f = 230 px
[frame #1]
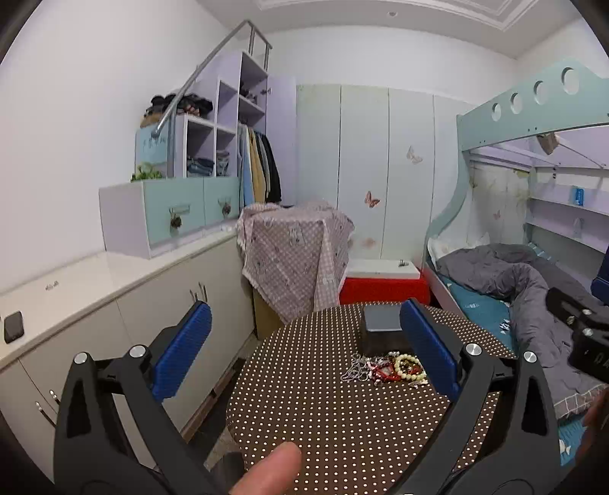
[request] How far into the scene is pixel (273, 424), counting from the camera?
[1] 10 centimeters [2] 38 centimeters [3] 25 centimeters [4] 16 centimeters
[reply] [3] 25 centimeters
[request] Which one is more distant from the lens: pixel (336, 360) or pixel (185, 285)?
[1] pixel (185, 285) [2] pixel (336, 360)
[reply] [1] pixel (185, 285)
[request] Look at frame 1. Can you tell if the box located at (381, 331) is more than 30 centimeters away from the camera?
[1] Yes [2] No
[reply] [1] Yes
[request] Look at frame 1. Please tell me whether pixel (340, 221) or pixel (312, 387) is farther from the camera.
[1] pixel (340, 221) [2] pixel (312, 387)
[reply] [1] pixel (340, 221)
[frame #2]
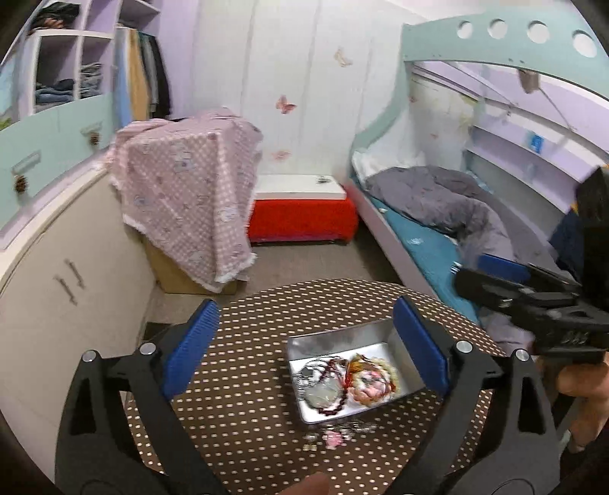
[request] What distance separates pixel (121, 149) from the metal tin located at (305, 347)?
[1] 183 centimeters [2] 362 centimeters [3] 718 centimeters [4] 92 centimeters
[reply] [4] 92 centimeters
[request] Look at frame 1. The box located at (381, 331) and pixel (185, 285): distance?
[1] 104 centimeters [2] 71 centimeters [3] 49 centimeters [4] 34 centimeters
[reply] [2] 71 centimeters
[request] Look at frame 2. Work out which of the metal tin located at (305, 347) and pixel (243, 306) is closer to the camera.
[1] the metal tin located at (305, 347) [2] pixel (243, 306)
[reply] [1] the metal tin located at (305, 347)
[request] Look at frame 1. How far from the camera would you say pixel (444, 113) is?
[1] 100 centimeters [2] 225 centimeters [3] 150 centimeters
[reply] [3] 150 centimeters
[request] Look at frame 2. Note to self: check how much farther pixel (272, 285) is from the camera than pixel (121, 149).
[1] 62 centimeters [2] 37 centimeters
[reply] [1] 62 centimeters
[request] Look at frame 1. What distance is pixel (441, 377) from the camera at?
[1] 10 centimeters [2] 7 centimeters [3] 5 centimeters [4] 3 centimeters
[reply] [2] 7 centimeters
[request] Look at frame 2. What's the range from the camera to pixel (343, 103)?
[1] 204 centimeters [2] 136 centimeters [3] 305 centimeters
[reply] [2] 136 centimeters
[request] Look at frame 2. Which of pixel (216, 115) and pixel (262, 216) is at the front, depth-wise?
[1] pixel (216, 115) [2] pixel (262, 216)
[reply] [1] pixel (216, 115)
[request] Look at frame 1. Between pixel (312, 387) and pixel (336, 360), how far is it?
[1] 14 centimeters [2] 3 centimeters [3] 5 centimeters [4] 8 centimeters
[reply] [4] 8 centimeters
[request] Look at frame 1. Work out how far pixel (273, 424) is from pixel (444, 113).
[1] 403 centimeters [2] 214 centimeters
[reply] [2] 214 centimeters
